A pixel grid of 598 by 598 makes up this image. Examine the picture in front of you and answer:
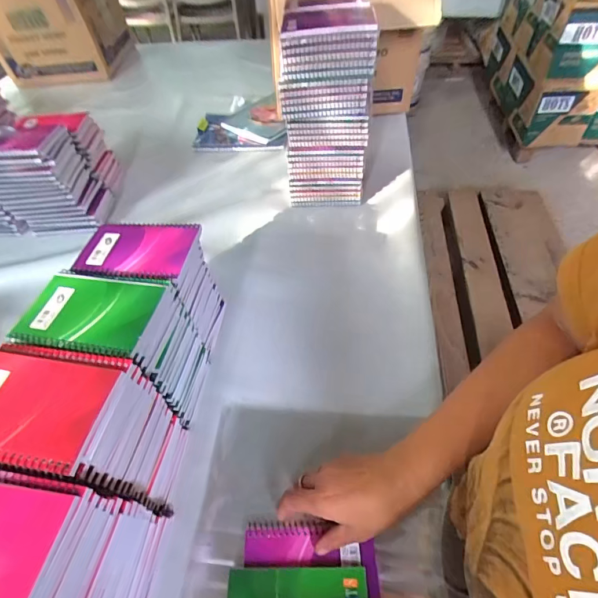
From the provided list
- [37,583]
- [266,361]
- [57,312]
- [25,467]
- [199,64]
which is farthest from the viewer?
[199,64]

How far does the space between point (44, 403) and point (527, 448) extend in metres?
0.344

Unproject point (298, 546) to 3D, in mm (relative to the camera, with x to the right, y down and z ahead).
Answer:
(0, 249, 377)

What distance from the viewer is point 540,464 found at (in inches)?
8.30

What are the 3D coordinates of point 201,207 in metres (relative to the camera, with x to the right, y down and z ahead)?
(-0.211, -0.200, 0.818)

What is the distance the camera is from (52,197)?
2.167 ft

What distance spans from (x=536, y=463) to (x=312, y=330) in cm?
35.3

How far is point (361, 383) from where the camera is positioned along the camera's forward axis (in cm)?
49.3

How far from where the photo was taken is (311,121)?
59.4cm

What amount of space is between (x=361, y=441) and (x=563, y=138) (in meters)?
2.047

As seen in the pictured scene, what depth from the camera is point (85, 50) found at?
1.059 metres

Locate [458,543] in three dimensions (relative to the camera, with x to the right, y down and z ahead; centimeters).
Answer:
(13.8, 21.1, 32.5)

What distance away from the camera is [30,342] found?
0.344 m

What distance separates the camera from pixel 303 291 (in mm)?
582

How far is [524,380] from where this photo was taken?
313mm

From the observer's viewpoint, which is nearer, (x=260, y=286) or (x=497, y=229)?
(x=260, y=286)

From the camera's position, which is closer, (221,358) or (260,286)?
(221,358)

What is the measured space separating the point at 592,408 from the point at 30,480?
14.06 inches

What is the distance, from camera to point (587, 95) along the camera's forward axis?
5.325ft

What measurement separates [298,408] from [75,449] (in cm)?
25.8

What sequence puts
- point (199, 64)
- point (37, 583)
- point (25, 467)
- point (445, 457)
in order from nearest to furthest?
point (37, 583) < point (25, 467) < point (445, 457) < point (199, 64)

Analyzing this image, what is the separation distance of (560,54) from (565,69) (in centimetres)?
7.6
